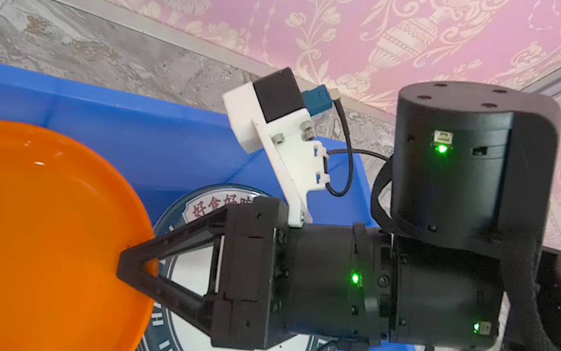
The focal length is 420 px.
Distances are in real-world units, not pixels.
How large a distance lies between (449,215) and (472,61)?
542 mm

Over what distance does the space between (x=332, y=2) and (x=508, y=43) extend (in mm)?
308

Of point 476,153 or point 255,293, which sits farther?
point 255,293

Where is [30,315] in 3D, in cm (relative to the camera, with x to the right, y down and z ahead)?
(-12.5, 6.6, 22.3)

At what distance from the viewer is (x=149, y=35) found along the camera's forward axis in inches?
17.32

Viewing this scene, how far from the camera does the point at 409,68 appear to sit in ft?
2.005

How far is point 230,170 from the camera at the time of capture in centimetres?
35.8

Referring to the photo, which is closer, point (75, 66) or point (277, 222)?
point (277, 222)

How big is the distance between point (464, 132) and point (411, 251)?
0.209ft

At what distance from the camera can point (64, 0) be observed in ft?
1.303

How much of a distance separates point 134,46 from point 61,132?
17.3cm

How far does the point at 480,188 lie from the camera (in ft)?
0.521

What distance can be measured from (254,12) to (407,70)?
26.1cm

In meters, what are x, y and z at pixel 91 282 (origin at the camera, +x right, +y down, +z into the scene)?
(-0.101, 0.054, 0.237)

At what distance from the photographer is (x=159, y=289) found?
222 mm

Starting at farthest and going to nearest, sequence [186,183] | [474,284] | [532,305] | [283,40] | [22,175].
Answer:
1. [283,40]
2. [186,183]
3. [22,175]
4. [474,284]
5. [532,305]

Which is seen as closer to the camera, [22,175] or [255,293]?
[255,293]

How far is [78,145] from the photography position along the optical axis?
24.0cm

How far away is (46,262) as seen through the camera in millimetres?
232

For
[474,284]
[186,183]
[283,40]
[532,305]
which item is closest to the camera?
[532,305]

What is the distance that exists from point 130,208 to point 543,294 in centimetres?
21.8

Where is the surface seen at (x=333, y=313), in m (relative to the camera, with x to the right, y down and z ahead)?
(0.026, 0.061, 0.196)

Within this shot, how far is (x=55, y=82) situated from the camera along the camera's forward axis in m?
0.237
